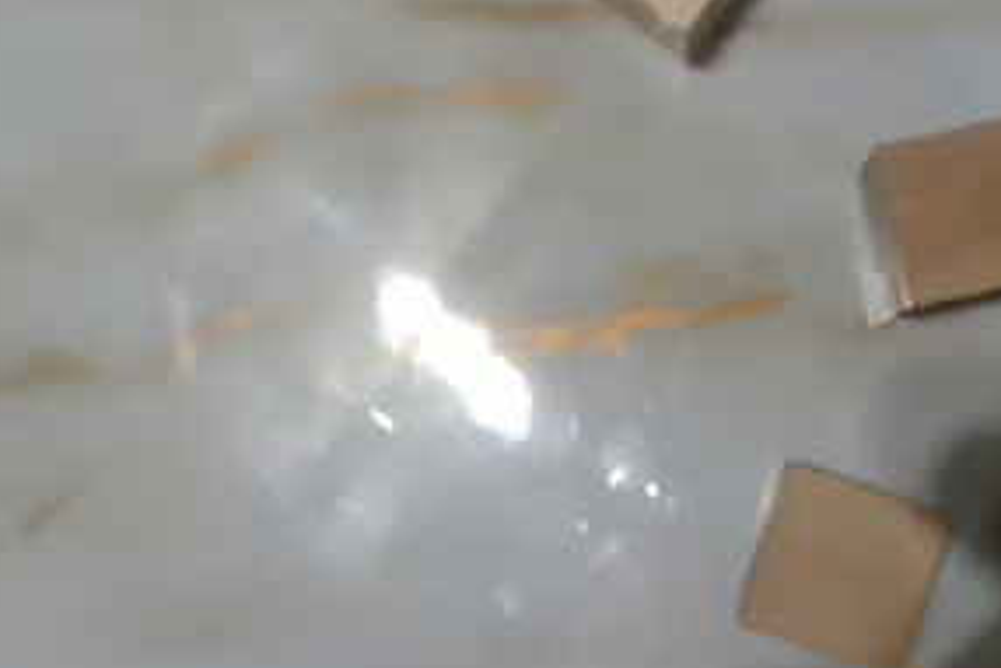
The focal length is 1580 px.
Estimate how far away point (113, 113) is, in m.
0.307
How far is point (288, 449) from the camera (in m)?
0.307
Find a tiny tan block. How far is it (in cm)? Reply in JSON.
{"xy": [852, 550], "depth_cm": 28.1}
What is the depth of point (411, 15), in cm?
30.9
